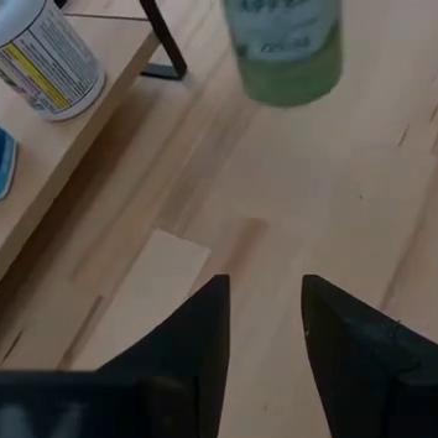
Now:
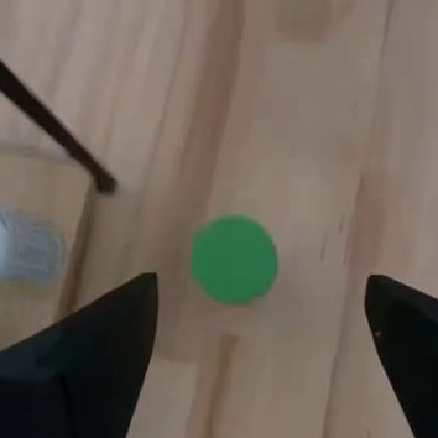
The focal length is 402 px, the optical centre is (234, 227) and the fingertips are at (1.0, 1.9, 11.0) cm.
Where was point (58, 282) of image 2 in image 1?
[86, 113]
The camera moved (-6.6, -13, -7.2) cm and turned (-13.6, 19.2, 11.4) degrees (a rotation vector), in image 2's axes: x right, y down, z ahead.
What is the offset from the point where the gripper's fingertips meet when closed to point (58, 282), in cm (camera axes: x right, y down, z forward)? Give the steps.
Match in image 1: (86, 113)
Lens distortion: small
Corrected for the turn = (86, 113) rotated by (13.6, -19.2, -11.4) degrees = (-167, 18)
Shift in y = 18 - 282 = -264 px
Pixels from centre = 18 - 227 = -209 px
Depth = (focal length * move down - pixels from centre * move ahead) / shift = (402 * (-13) - (-209) * (-7.2)) / (-264) = (-5226 - 1504.8) / (-264) = -6730.8 / (-264) = 25.5 cm
Right of the camera = (x - centre x) * depth / focal length = (58 - 234) * 25.5 / 402 = -11.2 cm
Down from the camera = (y - centre y) * depth / focal length = (282 - 227) * 25.5 / 402 = 3.5 cm
From the fingertips = (right, down, depth) - fingertips = (-11.2, 3.5, 25.5) - (1.0, 1.9, 11.0) = (-12.2, 1.6, 14.5) cm
Between the fingers? no
